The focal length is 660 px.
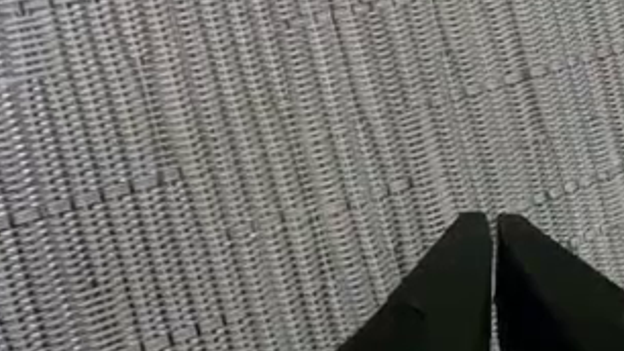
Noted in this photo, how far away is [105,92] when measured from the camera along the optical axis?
109mm

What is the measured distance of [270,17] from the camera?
0.377ft

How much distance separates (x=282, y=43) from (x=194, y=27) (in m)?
0.015

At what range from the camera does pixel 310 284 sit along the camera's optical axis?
0.116 metres

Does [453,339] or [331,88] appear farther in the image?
[331,88]

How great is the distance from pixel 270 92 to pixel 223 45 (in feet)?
0.036

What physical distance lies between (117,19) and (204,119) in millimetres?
21

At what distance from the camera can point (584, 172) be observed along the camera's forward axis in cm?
13.0

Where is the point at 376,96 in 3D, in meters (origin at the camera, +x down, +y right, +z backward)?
(-0.014, 0.012, -0.119)

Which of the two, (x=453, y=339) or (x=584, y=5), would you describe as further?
(x=584, y=5)

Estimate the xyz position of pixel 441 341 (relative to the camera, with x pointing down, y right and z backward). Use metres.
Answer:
(0.016, 0.013, -0.064)

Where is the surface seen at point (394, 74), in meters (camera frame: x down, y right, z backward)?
(-0.019, 0.015, -0.120)

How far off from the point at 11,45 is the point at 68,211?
0.026m

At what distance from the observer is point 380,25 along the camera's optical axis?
0.120 metres

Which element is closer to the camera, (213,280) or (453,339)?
(453,339)

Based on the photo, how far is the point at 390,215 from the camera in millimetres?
119

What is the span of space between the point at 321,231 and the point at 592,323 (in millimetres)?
58

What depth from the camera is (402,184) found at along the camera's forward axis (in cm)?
12.0

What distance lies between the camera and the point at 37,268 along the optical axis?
107 mm

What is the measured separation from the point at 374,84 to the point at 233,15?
2.7 cm

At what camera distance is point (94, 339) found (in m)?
0.108
